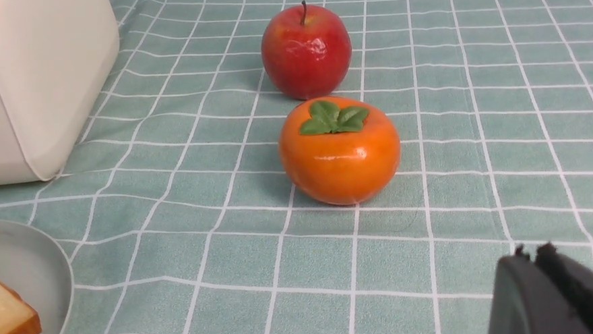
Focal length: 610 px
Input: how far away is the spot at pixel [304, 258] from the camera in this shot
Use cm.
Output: 39.3 cm.
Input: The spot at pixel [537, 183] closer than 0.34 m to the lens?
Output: No.
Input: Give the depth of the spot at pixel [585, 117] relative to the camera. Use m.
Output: 0.496 m.
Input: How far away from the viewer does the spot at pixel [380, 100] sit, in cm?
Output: 54.4 cm.
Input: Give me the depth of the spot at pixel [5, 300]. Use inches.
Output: 13.6 in.
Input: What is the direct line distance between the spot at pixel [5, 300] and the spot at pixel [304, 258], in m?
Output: 0.176 m.
